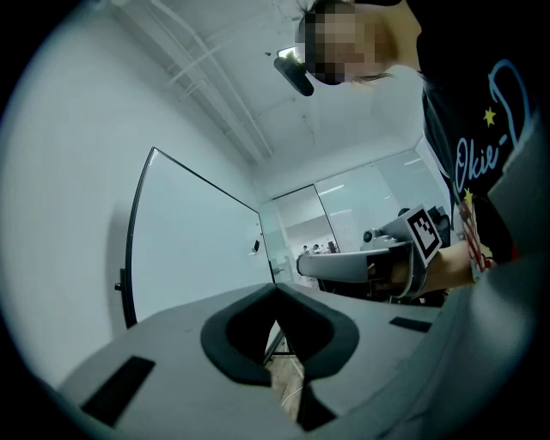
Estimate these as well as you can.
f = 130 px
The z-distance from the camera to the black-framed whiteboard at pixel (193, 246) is 0.54 m.
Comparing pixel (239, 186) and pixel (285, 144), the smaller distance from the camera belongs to pixel (239, 186).
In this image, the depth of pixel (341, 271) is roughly 0.13 m.
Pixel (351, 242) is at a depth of 1.96 m.
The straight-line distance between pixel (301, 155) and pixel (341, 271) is 3.00 m.
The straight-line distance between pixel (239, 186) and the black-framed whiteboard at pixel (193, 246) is 1.65 m.
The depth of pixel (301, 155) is 2.67 m.
